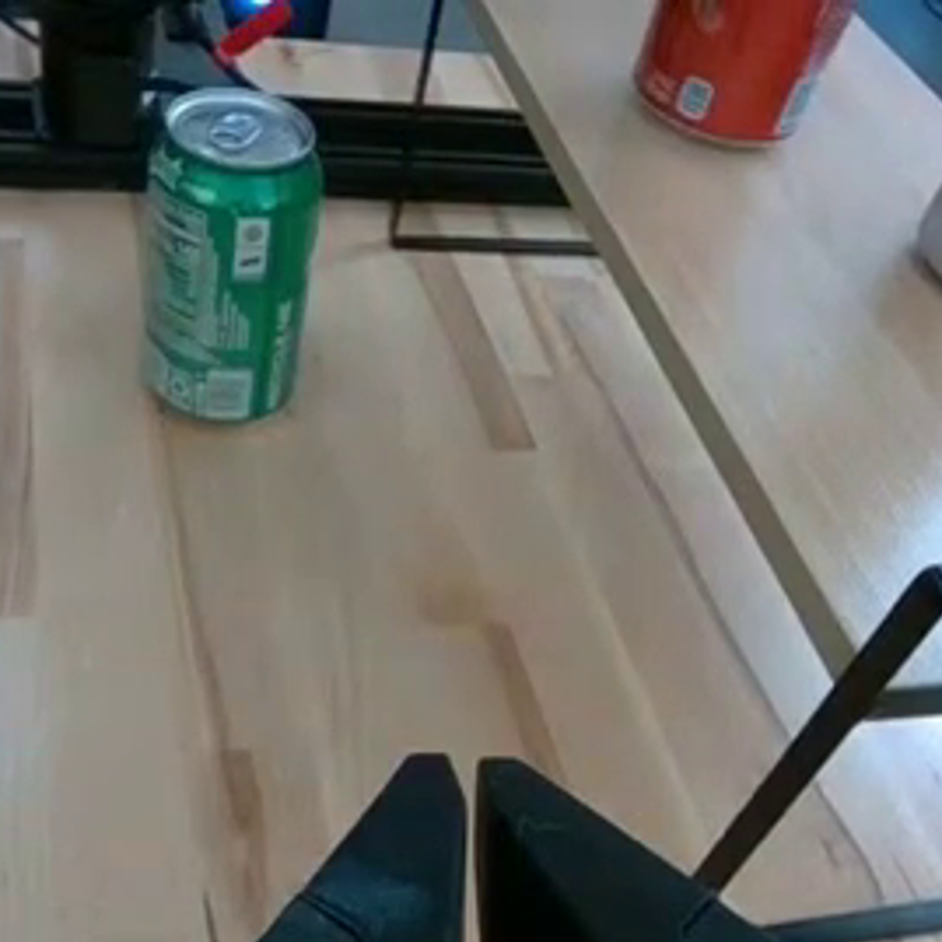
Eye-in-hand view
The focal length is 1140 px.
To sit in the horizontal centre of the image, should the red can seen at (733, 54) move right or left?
left
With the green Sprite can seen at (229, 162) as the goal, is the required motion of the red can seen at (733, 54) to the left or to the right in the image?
left
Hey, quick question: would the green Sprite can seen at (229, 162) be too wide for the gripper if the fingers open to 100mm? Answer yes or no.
no
